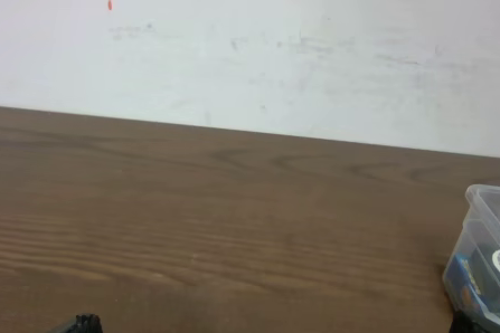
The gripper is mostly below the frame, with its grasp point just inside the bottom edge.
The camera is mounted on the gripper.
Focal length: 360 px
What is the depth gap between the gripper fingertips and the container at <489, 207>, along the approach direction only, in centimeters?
18.8 cm in the pointing direction.
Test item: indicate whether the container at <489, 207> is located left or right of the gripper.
For the container at <489, 207>, it's right.
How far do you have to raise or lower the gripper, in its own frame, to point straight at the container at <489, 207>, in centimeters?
Move the gripper 5.9 cm down.
